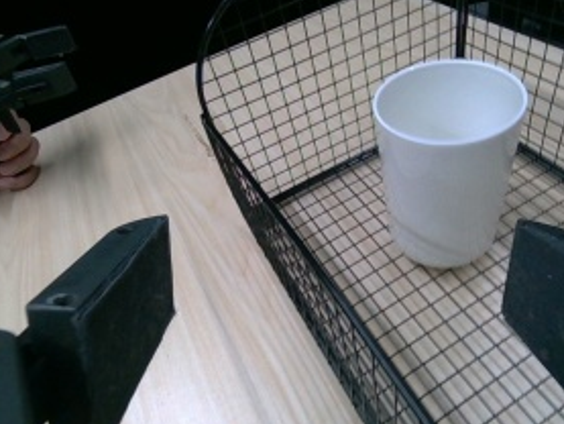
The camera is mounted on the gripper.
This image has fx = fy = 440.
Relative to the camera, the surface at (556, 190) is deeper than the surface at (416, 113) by 4.3cm.
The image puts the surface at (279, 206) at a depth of 34.8cm.
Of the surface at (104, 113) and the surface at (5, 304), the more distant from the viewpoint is the surface at (104, 113).
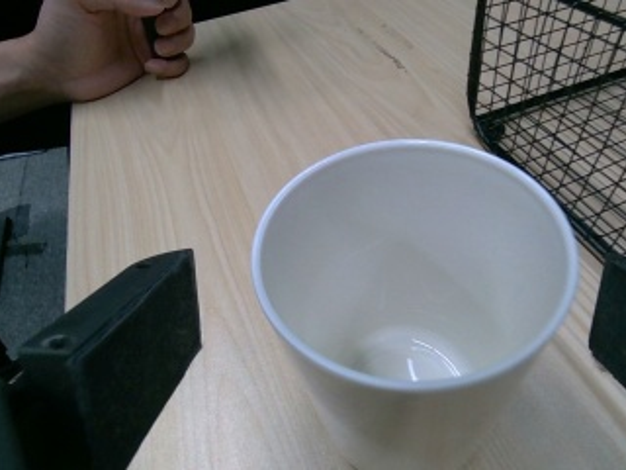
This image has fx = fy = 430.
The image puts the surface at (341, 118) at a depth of 31.0cm.
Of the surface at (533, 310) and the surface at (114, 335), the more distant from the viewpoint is the surface at (533, 310).
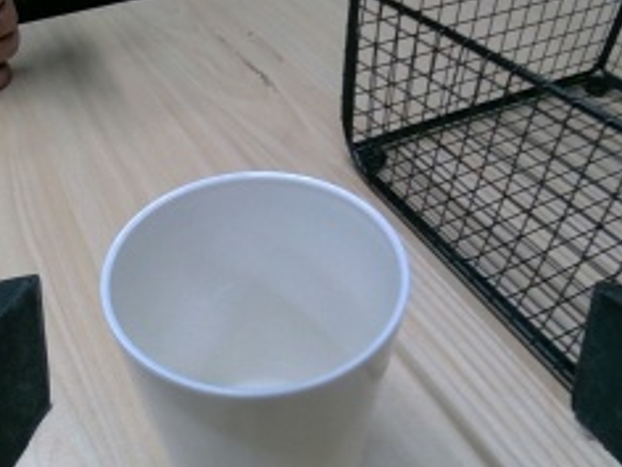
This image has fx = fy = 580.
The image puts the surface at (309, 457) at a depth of 13.7cm.
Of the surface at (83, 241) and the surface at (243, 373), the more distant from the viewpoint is the surface at (83, 241).
